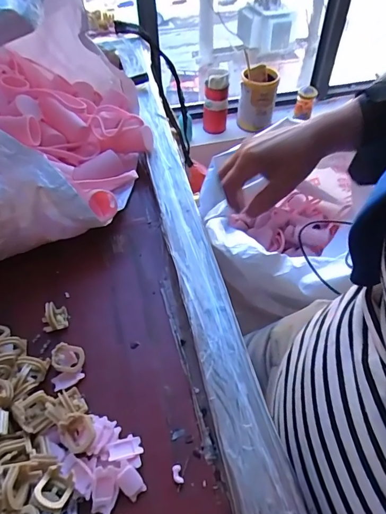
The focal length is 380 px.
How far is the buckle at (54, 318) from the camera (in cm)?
34.1
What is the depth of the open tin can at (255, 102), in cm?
130.8
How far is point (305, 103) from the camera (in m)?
1.34
